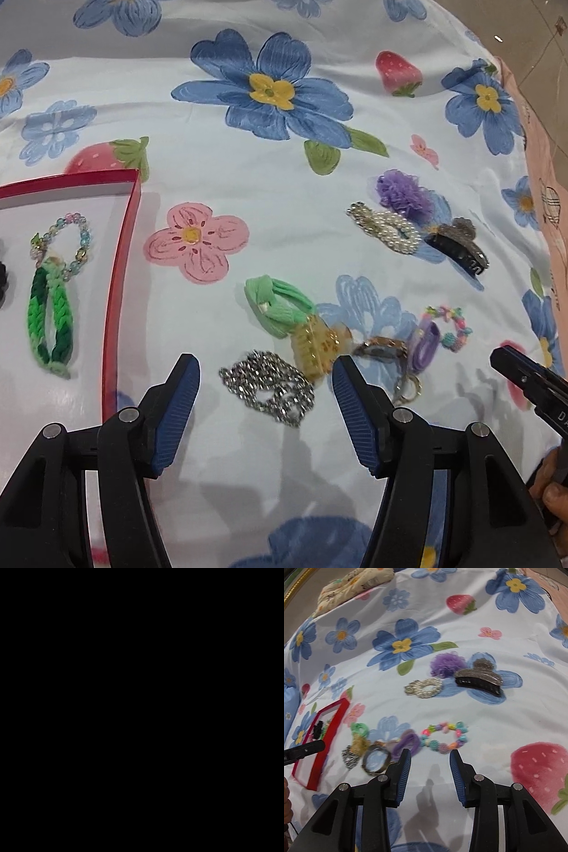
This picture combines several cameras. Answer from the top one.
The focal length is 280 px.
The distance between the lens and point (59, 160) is 21.6 centimeters.
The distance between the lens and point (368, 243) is 26.9 centimeters.
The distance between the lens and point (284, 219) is 25.0 centimeters.
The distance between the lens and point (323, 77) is 39.9 centimeters.
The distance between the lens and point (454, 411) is 19.6 centimeters.
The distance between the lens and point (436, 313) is 25.4 centimeters.
